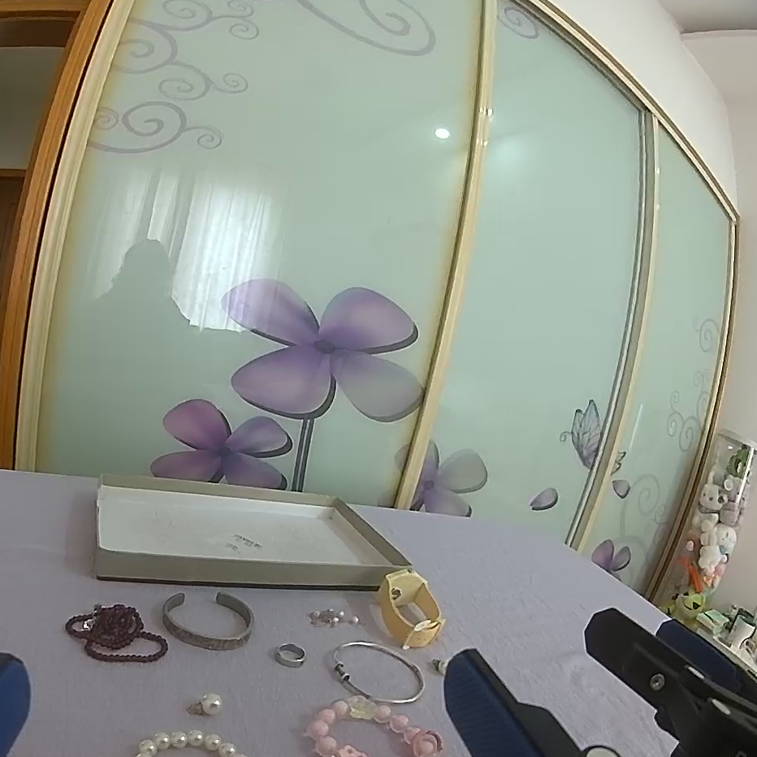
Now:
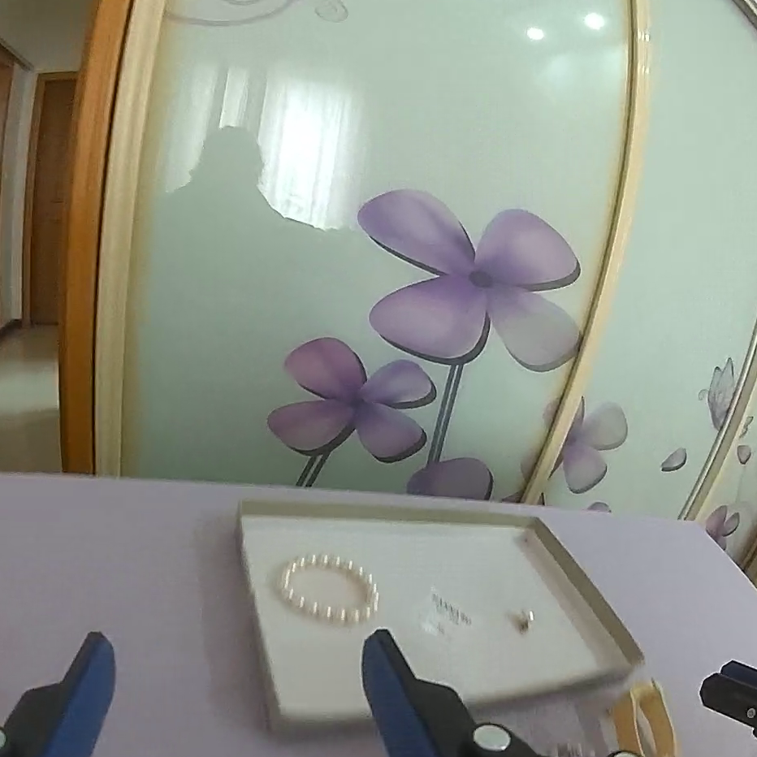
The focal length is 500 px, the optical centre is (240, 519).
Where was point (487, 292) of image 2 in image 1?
[331, 357]
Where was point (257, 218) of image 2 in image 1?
[142, 306]
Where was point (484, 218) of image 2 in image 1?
[327, 297]
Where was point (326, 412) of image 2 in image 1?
[198, 460]
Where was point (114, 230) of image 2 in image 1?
[39, 312]
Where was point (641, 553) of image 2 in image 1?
[455, 535]
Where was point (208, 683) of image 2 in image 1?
[63, 554]
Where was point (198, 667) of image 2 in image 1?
[59, 548]
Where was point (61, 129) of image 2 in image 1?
[6, 227]
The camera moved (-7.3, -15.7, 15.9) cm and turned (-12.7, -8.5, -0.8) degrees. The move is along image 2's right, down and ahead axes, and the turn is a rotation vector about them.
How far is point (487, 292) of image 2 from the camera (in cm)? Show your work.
Same point in image 1: (331, 357)
Lens distortion: too large to triangulate
Estimated depth: about 66.7 cm
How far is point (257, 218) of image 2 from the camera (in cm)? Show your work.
Same point in image 1: (142, 306)
Lens distortion: too large to triangulate
Estimated depth: about 58.3 cm
